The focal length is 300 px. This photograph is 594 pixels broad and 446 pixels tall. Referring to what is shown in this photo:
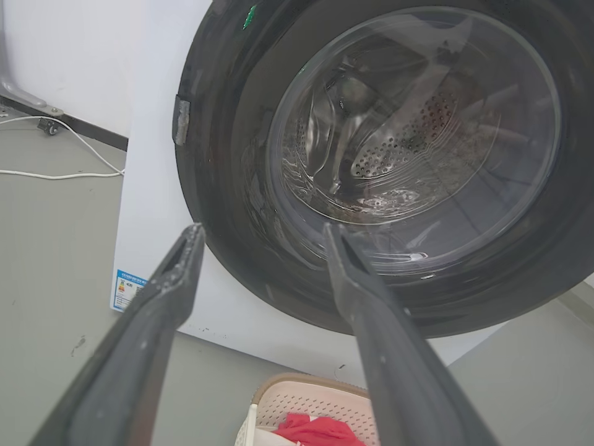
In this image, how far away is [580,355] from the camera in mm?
1063

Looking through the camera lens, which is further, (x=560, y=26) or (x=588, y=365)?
(x=588, y=365)

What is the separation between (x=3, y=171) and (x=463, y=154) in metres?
1.001

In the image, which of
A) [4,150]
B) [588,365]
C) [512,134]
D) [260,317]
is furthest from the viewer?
[588,365]

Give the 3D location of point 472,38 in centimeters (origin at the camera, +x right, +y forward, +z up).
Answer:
(16.3, 28.4, 17.2)

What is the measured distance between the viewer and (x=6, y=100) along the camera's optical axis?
2.793 feet

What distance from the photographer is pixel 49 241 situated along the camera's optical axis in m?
0.609

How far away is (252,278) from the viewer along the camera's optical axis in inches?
16.22

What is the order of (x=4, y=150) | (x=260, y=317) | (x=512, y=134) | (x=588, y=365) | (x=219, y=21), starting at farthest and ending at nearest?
(x=588, y=365), (x=4, y=150), (x=260, y=317), (x=512, y=134), (x=219, y=21)

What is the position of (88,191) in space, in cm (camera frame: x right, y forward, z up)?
(-55.6, 76.2, 8.4)

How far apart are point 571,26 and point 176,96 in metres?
0.347

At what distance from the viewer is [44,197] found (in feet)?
2.258

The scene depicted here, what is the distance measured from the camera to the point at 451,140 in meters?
0.385

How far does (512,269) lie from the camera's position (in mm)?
384

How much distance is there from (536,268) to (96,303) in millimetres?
697

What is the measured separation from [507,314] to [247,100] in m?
0.418

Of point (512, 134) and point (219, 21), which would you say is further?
point (512, 134)

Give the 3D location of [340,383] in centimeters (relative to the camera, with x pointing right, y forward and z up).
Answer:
(6.9, 50.3, -25.8)

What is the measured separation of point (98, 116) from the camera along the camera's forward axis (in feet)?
2.797

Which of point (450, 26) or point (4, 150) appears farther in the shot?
point (4, 150)

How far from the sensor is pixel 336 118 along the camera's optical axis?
1.219 ft

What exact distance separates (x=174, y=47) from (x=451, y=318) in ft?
1.522

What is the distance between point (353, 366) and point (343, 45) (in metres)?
0.541
